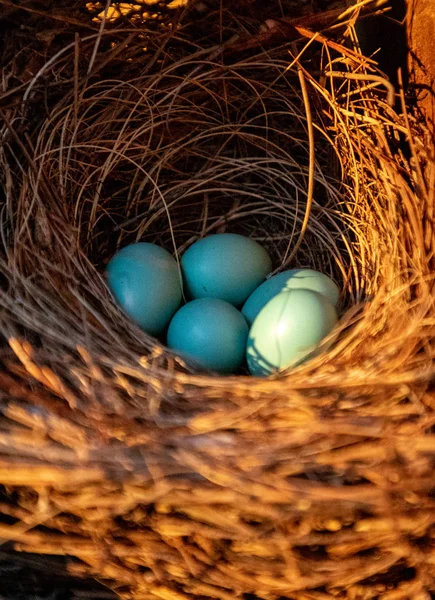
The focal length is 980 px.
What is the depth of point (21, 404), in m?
0.180
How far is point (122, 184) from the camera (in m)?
0.244
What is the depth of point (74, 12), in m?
0.229
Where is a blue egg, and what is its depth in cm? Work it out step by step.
Location: (289, 284)
Endpoints: (246, 300), (331, 279)
Span in pixels = √((331 - 246)² + (300 - 279)²) = 88 px
Physical span ≈ 1.9 cm
Depth = focal length × physical span / span in pixels = 980 × 1.9 / 88 = 21.2 cm
